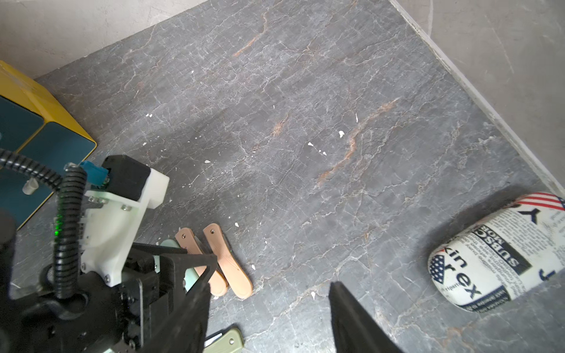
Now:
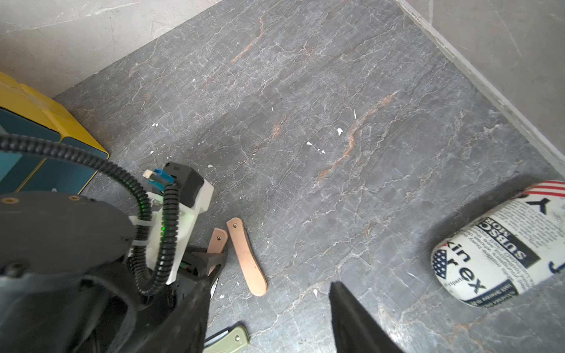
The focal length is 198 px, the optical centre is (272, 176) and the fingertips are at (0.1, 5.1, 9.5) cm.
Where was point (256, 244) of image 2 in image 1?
[254, 244]
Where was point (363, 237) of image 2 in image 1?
[362, 240]
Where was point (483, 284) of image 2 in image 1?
[479, 290]
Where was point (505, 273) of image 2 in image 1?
[500, 279]
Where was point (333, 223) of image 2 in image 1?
[333, 225]
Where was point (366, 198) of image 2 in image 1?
[366, 202]
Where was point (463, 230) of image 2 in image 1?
[460, 236]
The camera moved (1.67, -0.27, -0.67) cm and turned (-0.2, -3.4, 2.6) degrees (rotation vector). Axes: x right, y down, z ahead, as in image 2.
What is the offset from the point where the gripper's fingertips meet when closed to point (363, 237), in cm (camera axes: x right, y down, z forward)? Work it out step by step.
Match in image 1: (362, 240)
Lens distortion: small
Without the rotation = (362, 240) rotated by (0.2, 3.4, -2.6) degrees = (379, 237)
Disparity in x = 379 - 363 = 16 px
Pixels from centre = 379 - 272 = 107 px
Depth = (focal length × move right - pixels from centre × move ahead) / disparity = (198 × 1.67 - 107 × (-0.67)) / 16 = (330.66 - (-71.69)) / 16 = 402.35 / 16 = 25.1 cm
Right of the camera ≈ 11.7 cm
Down from the camera ≈ 7.2 cm
From the fingertips = (right, down, depth) - fingertips = (11.7, 7.2, 25.1) - (0.1, 5.1, 9.5) = (11.6, 2.1, 15.6) cm
Is that point where the fingertips would close? no
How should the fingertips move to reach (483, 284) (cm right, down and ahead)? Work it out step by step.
Match in image 1: (479, 290)
Lens distortion: small
Without the rotation = (479, 290) rotated by (0.2, 3.4, -2.6) degrees = (510, 286)
Disparity in x = 510 - 483 = 27 px
Pixels from centre = 510 - 272 = 238 px
Depth = (focal length × move right - pixels from centre × move ahead) / disparity = (198 × 1.67 - 238 × (-0.67)) / 27 = (330.66 - (-159.46)) / 27 = 490.12 / 27 = 18.2 cm
Right of the camera ≈ 19.5 cm
Down from the camera ≈ 9.3 cm
From the fingertips = (right, down, depth) - fingertips = (19.5, 9.3, 18.2) - (0.1, 5.1, 9.5) = (19.4, 4.2, 8.7) cm
Is that point where the fingertips would close? no
